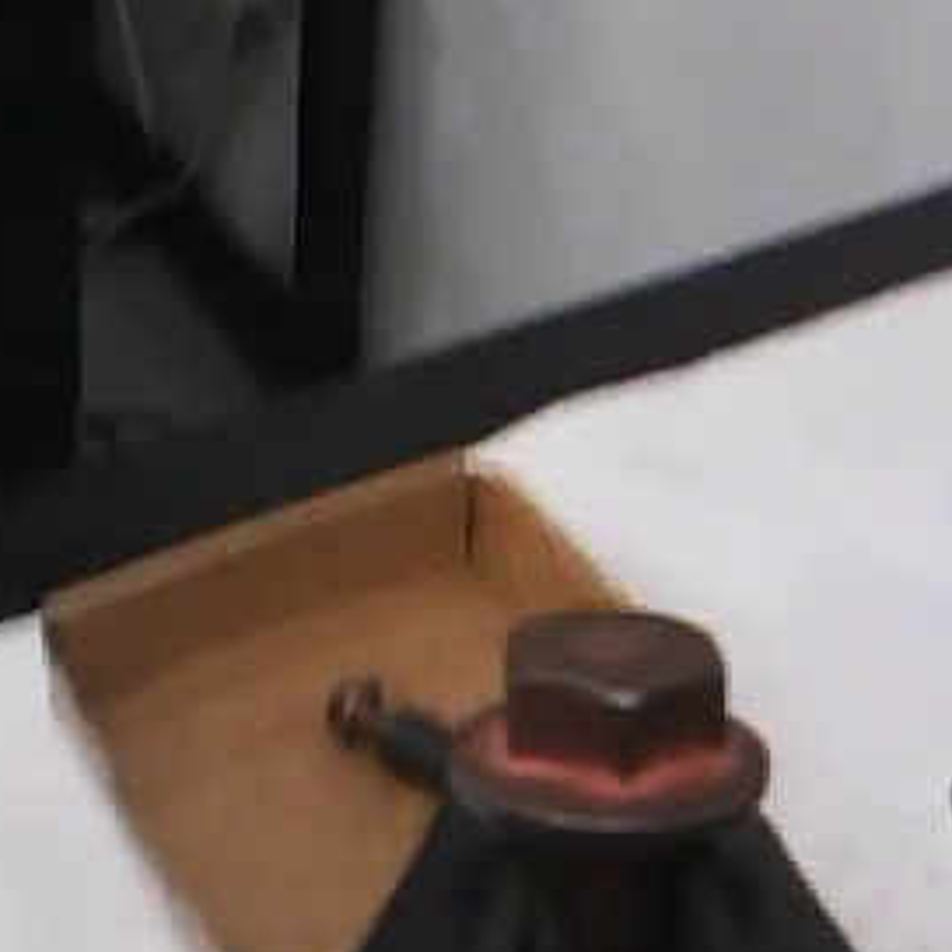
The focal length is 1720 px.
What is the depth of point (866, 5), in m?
1.11
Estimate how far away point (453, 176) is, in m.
1.61
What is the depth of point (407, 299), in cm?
176.9
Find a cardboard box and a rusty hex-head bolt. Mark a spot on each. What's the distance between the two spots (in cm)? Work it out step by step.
Cardboard box: at (243, 740), depth ~ 54.0 cm
Rusty hex-head bolt: at (600, 740), depth ~ 10.1 cm
Difference in the image plane ~ 12.7 cm
Depth difference = 54.0 - 10.1 = 43.9 cm
Distance = sqrt(difference in the image plane**2 + depth difference**2) = sqrt(12.7**2 + 43.9**2) = 45.7 cm
